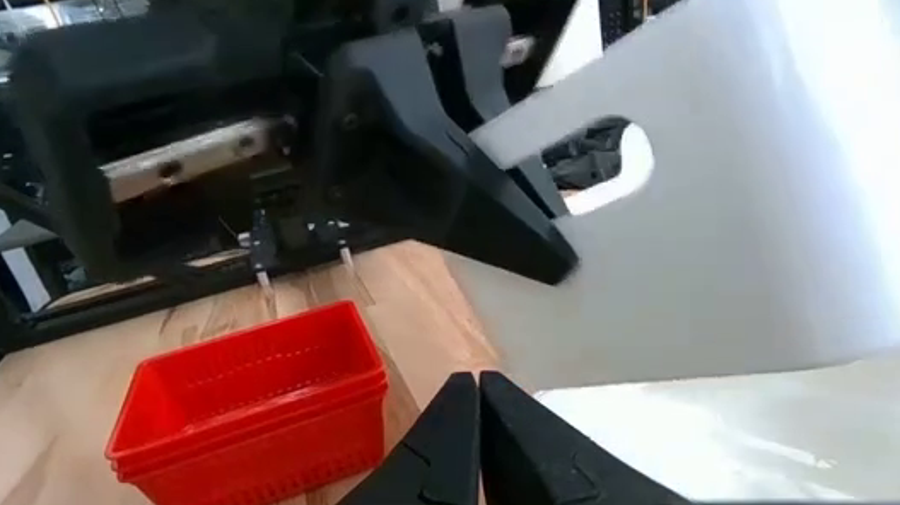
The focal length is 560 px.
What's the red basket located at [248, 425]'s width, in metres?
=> 0.144 m
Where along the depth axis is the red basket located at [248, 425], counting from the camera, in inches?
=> 11.7 in
